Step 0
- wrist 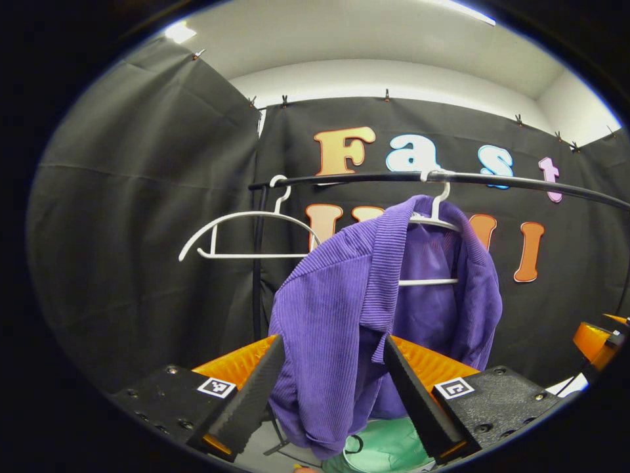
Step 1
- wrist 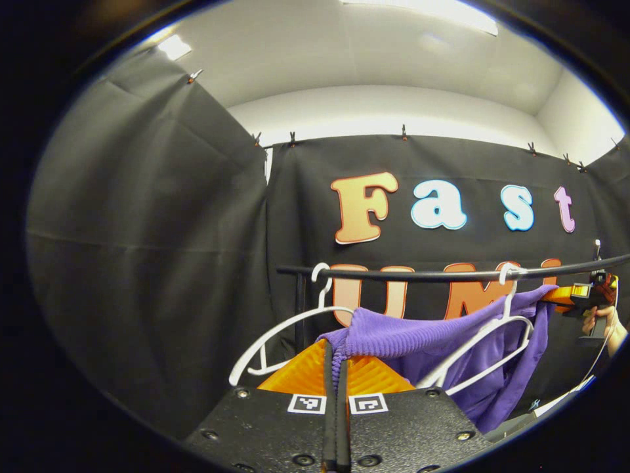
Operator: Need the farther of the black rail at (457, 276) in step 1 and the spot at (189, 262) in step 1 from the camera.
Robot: The spot at (189, 262) in step 1.
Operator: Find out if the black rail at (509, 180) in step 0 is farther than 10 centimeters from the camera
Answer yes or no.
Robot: Yes.
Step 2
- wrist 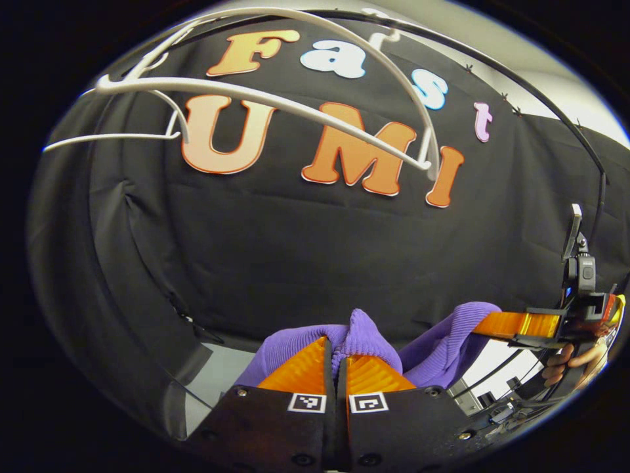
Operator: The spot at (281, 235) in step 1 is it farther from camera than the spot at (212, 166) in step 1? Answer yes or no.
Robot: Yes.
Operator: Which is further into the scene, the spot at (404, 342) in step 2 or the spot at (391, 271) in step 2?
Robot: The spot at (404, 342) in step 2.
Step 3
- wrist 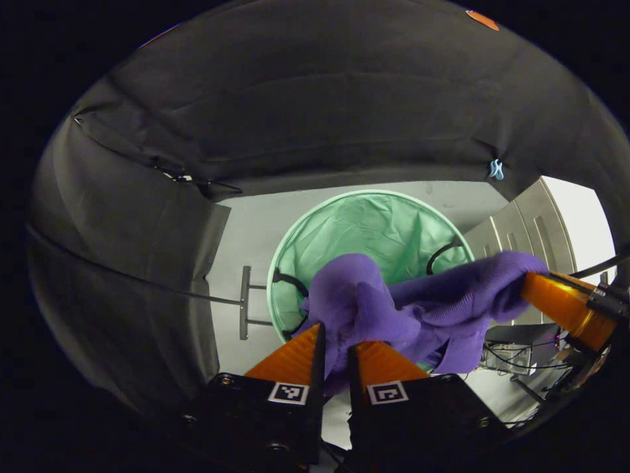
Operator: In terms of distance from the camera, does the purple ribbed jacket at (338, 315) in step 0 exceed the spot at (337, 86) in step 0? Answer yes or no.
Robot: No.
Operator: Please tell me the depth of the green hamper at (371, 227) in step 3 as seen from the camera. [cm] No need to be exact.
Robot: 49 centimeters.
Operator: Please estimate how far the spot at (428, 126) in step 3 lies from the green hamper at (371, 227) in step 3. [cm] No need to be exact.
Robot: 48 centimeters.
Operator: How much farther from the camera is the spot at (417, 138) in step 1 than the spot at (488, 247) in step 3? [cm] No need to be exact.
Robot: 38 centimeters.
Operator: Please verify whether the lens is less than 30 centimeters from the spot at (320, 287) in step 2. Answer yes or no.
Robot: No.
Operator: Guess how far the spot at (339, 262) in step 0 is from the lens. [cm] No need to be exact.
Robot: 23 centimeters.
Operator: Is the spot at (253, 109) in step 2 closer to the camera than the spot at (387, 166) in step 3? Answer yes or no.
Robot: Yes.
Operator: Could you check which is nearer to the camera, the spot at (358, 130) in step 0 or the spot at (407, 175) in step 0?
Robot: The spot at (407, 175) in step 0.
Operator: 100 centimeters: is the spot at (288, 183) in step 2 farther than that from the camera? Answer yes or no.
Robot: No.
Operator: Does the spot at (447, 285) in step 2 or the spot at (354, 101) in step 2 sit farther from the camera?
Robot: The spot at (447, 285) in step 2.
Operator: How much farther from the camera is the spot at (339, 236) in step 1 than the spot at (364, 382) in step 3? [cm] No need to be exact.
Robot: 77 centimeters.
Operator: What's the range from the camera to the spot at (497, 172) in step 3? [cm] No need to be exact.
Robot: 73 centimeters.
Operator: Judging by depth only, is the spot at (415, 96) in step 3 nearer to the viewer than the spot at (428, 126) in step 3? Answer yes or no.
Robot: Yes.
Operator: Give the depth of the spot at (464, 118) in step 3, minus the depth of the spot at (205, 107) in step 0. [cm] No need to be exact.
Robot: -16 centimeters.
